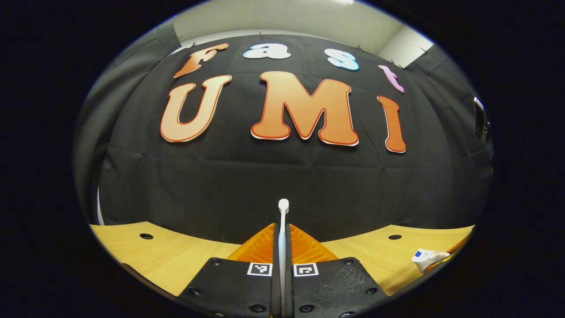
From the look of it, the spot at pixel (x=356, y=129) is 19.0 in from the camera.
A string stretched from the spot at pixel (x=261, y=241) to the spot at pixel (x=280, y=82) would measure 22.2 in.
In camera coordinates, the spot at pixel (x=271, y=206) has a depth of 16.9 in.
Between the spot at pixel (x=261, y=241) and the spot at pixel (x=179, y=202), the nearer to the camera turns out to be the spot at pixel (x=261, y=241).
In the real scene, the spot at pixel (x=271, y=206) and the spot at pixel (x=162, y=161) are separated by 17.6 in, point to point.
In camera coordinates, the spot at pixel (x=280, y=82) has a depth of 18.3 in.
From the look of it, the spot at pixel (x=175, y=115) is 16.2 in from the camera.
